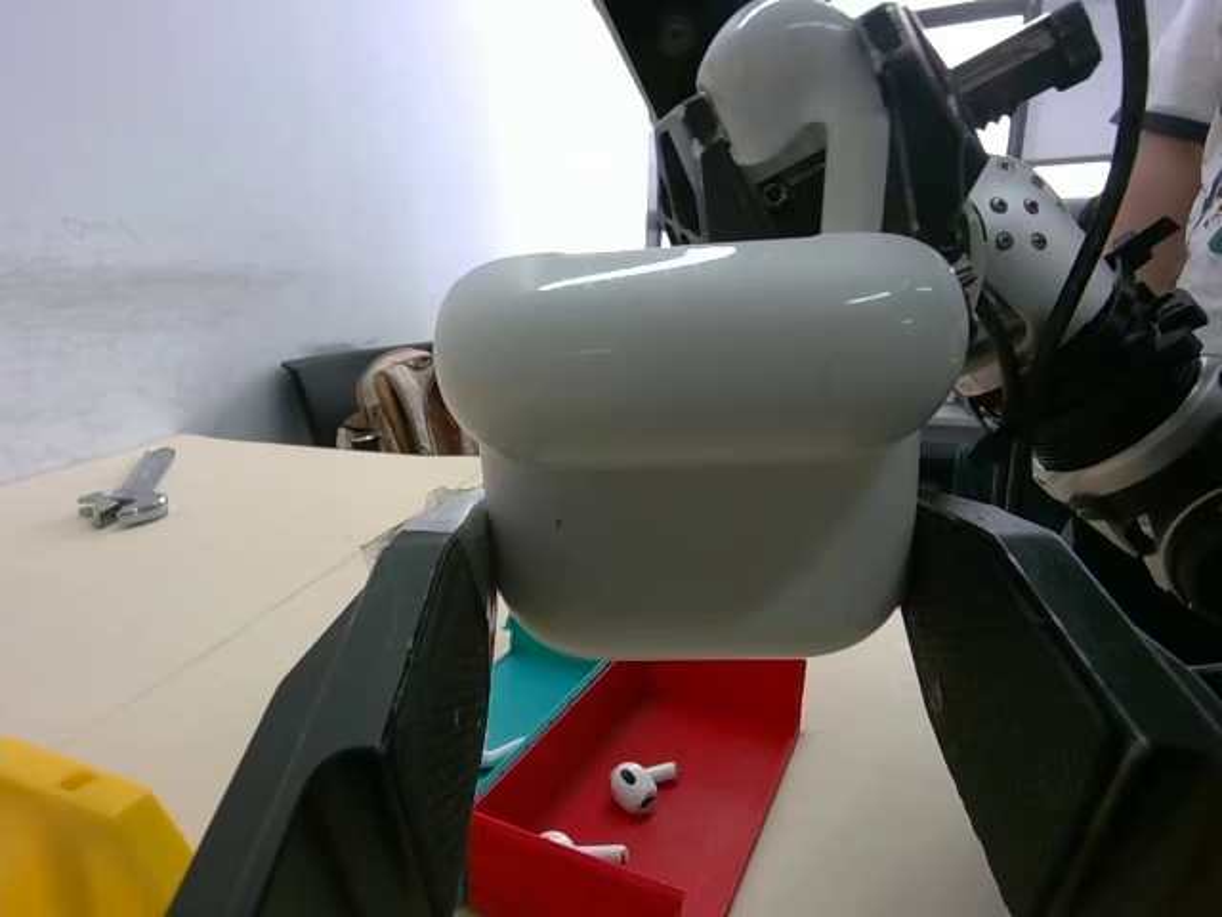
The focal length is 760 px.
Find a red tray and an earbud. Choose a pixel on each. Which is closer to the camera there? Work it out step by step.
Red tray: pixel (722, 721), depth ≈ 34.2 cm
Earbud: pixel (634, 784), depth ≈ 28.6 cm
Comparison: 28.6 < 34.2
Closer to the camera: earbud
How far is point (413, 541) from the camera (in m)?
0.081
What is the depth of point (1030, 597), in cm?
6.7
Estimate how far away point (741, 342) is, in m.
0.073
